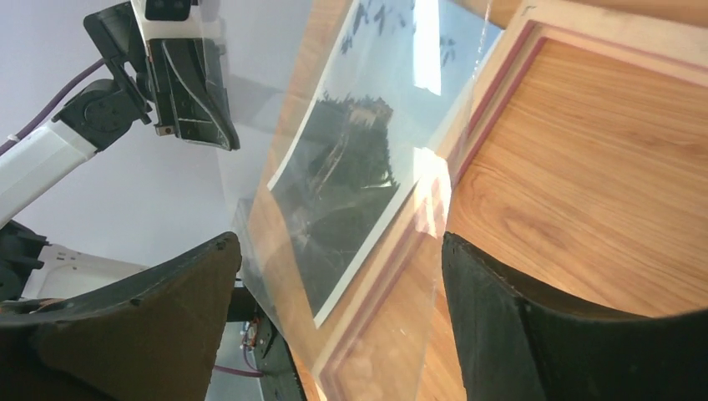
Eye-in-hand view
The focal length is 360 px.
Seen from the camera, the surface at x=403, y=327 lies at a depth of 33.7 cm.
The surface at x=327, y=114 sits 52.8 cm from the camera.
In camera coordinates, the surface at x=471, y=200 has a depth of 29.0 cm.
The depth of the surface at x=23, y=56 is 59.6 cm.
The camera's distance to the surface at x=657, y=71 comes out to 19.1 cm.
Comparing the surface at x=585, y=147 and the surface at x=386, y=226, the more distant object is the surface at x=386, y=226.
